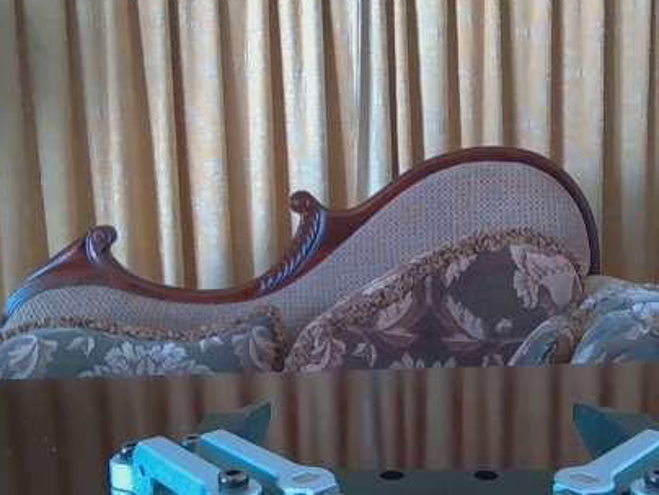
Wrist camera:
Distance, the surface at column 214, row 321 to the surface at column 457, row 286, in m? It's about 0.643 m.
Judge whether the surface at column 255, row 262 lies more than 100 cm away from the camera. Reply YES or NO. YES.
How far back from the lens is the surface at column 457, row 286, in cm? 147.5 cm.
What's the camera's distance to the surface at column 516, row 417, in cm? The surface at column 516, row 417 sits about 45.5 cm away.
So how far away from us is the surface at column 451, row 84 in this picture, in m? About 2.276 m from the camera.
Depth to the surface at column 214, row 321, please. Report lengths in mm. About 1695 mm.
